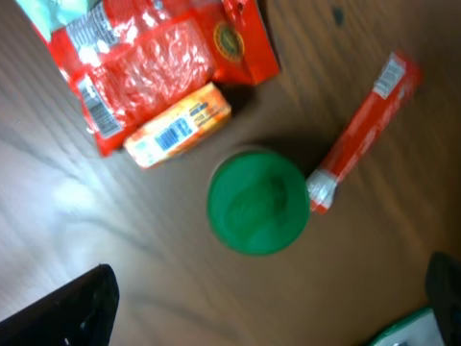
Prompt: Starting at the camera, which would the arm touch after the longer straight move, the green lid or the red packet at pixel (397, 83)?
Response: The red packet.

Prompt: Told to pick the object farther left in the photo, which should the robot choose: the red packet at pixel (397, 83) or the green lid?
Response: The green lid.

Prompt: If the green lid were picked up and set down right beside the red packet at pixel (397, 83), would it have moved mostly away from the camera or toward the camera?
Response: Away from the camera.

Prompt: Turn this picture upside down. Is the red packet at pixel (397, 83) then on the right or left of the green lid?
Response: Left.

Prompt: With y measured upward from the image's bottom edge, is the y of the green lid greater than the y of the red packet at pixel (397, 83)?
Response: No.

